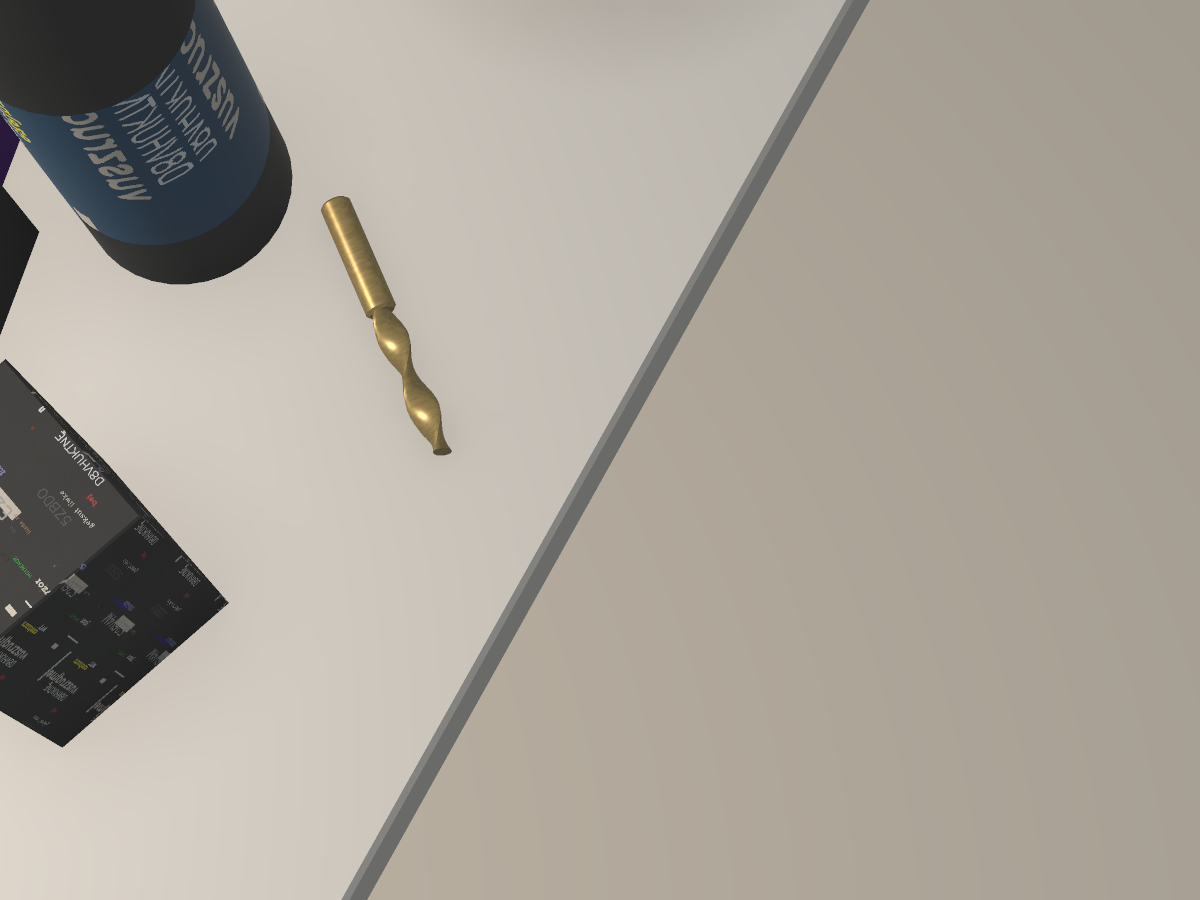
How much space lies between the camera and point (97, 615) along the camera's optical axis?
2.640ft

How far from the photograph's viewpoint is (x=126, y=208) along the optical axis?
2.778 ft

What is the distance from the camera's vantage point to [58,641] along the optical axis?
79.8 cm

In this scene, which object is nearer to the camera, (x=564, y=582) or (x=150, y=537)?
(x=150, y=537)

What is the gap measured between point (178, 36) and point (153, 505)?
19.1 centimetres

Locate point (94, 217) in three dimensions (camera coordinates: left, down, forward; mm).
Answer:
(168, -78, 864)

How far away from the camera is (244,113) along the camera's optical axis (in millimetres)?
850

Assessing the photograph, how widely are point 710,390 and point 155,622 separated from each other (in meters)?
0.778

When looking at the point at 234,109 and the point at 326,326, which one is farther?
the point at 326,326

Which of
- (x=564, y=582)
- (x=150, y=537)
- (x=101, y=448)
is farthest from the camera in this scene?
(x=564, y=582)

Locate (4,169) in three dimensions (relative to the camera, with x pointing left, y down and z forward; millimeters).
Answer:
(212, -100, 922)

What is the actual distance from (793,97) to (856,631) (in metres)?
0.669

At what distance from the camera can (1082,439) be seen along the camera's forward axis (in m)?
1.562

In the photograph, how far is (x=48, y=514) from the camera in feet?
2.532

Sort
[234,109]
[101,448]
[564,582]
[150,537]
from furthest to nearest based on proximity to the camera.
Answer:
1. [564,582]
2. [101,448]
3. [234,109]
4. [150,537]

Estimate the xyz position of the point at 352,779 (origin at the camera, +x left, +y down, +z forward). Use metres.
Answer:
(0.082, 0.110, 0.864)

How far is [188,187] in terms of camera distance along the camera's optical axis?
844 mm

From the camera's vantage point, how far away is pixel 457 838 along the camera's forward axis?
5.006ft

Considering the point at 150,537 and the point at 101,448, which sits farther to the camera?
the point at 101,448

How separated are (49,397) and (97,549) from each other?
15.7 cm

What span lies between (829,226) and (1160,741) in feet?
1.225

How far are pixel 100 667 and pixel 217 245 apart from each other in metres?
0.153

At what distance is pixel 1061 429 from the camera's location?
61.60 inches
